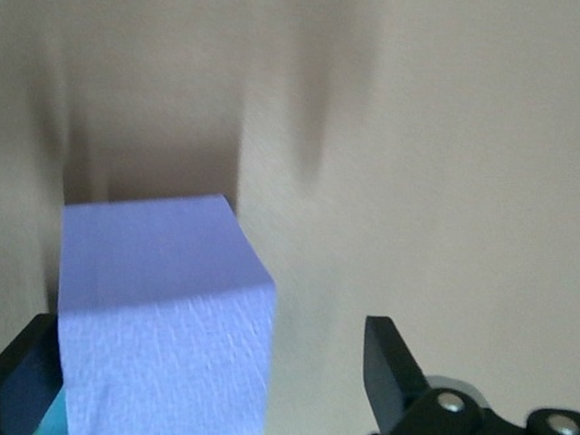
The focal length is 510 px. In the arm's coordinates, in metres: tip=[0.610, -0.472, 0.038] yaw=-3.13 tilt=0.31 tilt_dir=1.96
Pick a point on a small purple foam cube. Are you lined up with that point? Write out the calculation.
Small purple foam cube: pixel (162, 321)
Going straight down, the gripper lands at: (214, 345)
Gap right in the image ~ -0.014 m
Gap up in the image ~ 0.030 m
Image right, in the arm's axes = (cos(yaw), sin(yaw)) = (cos(-3.13), sin(-3.13)) = (-1.000, -0.012)
Image up, in the arm's axes = (-sin(yaw), cos(yaw)) = (0.012, -1.000)
Move = gap right * image right + gap up * image up = -0.014 * (-1.000, -0.012) + 0.030 * (0.012, -1.000) = (0.014, -0.030) m
New position = tip + move = (0.610, -0.472) + (0.014, -0.030) = (0.624, -0.502) m
Length of the move = sqrt(0.014**2 + (-0.030)**2) = 0.033 m
Lined up (within 0.02 m)? 0.033 >= 0.02, so no
